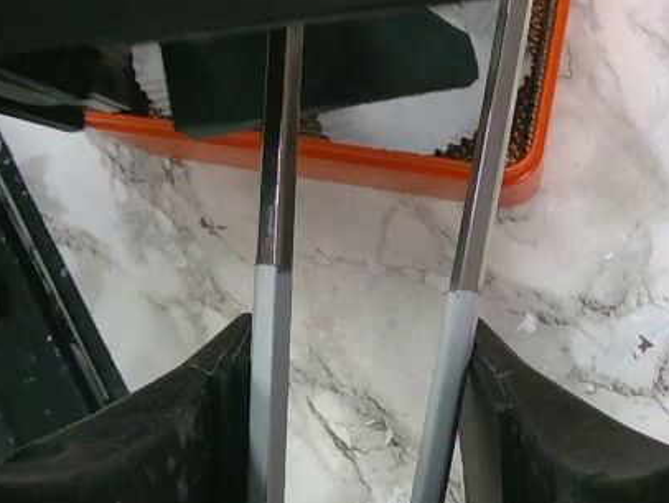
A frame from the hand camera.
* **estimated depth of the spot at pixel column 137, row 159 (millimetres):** 330
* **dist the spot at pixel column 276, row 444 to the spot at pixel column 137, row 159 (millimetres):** 247
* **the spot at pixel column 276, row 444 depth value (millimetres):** 113
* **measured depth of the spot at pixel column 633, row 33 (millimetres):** 266
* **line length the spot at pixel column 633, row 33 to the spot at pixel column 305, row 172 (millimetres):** 154
